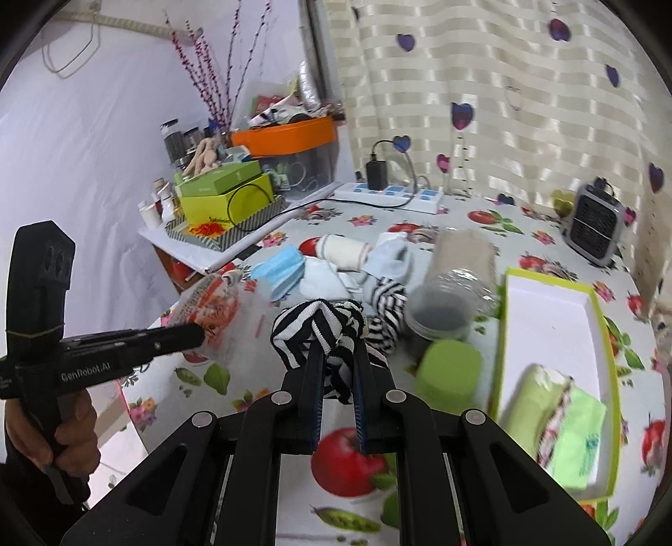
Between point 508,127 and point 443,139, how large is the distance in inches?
6.50

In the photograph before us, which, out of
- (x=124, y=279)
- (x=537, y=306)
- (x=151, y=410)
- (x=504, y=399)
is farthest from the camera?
(x=124, y=279)

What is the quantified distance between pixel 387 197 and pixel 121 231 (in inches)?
41.20

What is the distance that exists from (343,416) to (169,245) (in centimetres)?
67.2

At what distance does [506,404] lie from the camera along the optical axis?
0.186m

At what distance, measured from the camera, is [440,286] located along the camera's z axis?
0.797 ft

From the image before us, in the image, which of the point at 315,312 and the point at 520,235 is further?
the point at 520,235

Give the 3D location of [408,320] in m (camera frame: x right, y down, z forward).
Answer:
(0.067, 0.035, 0.227)

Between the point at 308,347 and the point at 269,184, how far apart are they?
23.95 inches

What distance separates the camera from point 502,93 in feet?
1.073

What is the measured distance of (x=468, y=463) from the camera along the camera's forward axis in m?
0.050

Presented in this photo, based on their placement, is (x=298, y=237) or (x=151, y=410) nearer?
(x=151, y=410)

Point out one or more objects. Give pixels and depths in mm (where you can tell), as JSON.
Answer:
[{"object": "box", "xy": [559, 306]}, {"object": "packet", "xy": [219, 310], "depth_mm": 177}, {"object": "jar", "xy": [439, 314], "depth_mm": 219}, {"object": "green lid", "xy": [452, 370], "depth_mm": 173}]

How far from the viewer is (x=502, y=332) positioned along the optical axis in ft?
0.759

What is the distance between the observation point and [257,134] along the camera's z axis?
1.896 ft

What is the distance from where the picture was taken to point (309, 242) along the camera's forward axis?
0.475m

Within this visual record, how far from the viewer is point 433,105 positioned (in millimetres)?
451

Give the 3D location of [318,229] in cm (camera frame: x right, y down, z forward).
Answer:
(-3.2, -10.4, 50.9)
